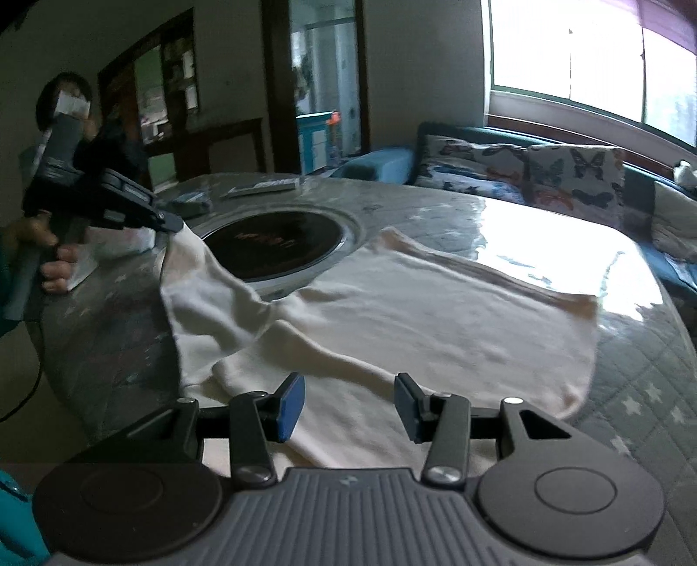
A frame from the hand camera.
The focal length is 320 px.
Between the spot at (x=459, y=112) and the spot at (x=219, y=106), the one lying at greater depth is the spot at (x=219, y=106).
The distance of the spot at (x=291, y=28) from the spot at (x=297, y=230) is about 2.8 m.
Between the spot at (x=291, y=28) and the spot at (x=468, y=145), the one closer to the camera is the spot at (x=468, y=145).
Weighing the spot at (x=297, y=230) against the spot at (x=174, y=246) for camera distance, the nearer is the spot at (x=174, y=246).
